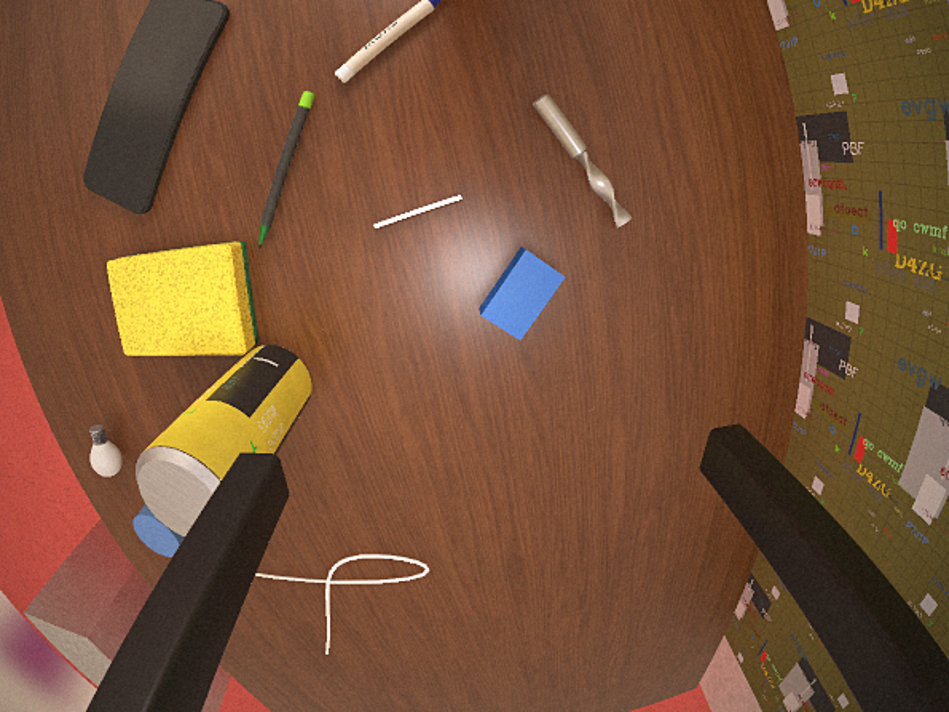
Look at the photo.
> How big is the sideways gap from the hand to the phone, and which way?
1: left by 20.4cm
2: right by 20.4cm
1
> How far ahead of the fingertips is the sponge at (185,300), measured along the gripper's pointing direction?
1: 16.5cm
2: 29.2cm
1
> left/right + up/down from the tool axis to the pen at (284,165)
1: left by 10.5cm, then down by 6.8cm
2: right by 10.5cm, then down by 6.8cm
3: right by 10.5cm, then up by 6.8cm
4: left by 10.5cm, then up by 6.8cm
4
> gap between jaw tips and the pen at (389,35)?
1: 23.6cm
2: 46.5cm
1
